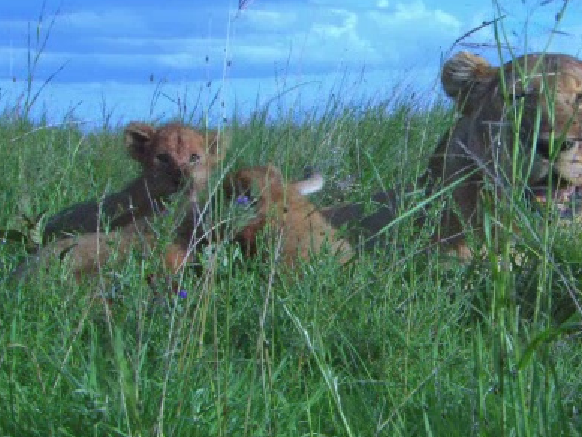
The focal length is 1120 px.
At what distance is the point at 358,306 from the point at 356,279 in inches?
3.9

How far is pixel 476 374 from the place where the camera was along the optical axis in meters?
2.42

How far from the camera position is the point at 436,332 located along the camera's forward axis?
3487 mm

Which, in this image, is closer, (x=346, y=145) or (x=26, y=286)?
(x=26, y=286)

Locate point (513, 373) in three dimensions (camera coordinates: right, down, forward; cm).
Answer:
(47, 33, 235)

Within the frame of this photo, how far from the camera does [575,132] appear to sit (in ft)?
14.6

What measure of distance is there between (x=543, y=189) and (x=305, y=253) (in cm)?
101

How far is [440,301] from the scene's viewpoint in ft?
11.5

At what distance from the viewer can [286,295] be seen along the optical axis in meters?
3.72

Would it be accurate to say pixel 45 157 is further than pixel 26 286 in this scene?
Yes

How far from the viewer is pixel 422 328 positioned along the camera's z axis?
11.3ft

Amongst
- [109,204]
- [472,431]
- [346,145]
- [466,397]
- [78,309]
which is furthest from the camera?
[346,145]

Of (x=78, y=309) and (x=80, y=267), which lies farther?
(x=80, y=267)

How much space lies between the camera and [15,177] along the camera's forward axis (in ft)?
19.9

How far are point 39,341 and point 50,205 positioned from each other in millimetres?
3010

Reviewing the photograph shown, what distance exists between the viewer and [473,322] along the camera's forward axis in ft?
12.6

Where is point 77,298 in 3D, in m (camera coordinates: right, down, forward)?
(-0.69, 0.26, 3.67)

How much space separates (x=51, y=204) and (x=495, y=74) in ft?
7.97

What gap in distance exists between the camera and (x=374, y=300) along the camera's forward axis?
3.54m

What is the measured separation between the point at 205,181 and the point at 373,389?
9.21 feet

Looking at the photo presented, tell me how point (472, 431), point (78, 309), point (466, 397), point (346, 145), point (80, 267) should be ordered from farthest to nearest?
1. point (346, 145)
2. point (80, 267)
3. point (78, 309)
4. point (466, 397)
5. point (472, 431)

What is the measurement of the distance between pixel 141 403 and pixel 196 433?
0.47 ft

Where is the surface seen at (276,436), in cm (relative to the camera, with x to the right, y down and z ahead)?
(-3, 49, 255)
